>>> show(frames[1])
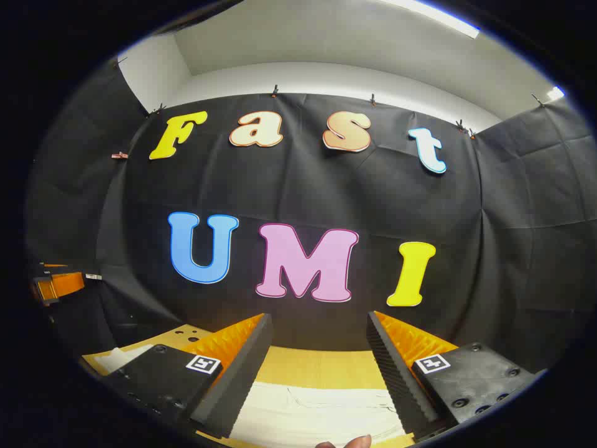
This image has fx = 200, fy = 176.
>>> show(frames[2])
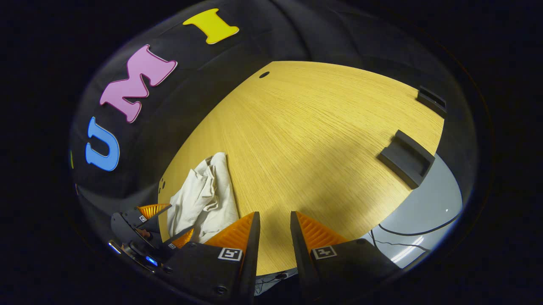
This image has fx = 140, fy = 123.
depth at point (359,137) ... 18.1 centimetres
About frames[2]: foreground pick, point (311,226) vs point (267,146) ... point (311,226)
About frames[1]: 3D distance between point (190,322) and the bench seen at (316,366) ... 60.2 centimetres
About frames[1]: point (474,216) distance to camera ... 69.0 centimetres
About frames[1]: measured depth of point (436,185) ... 72.3 centimetres
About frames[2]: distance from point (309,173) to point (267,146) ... 12.1 centimetres
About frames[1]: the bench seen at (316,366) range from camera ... 59.0 centimetres
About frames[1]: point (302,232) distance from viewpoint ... 73.0 centimetres
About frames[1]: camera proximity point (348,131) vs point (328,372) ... point (328,372)
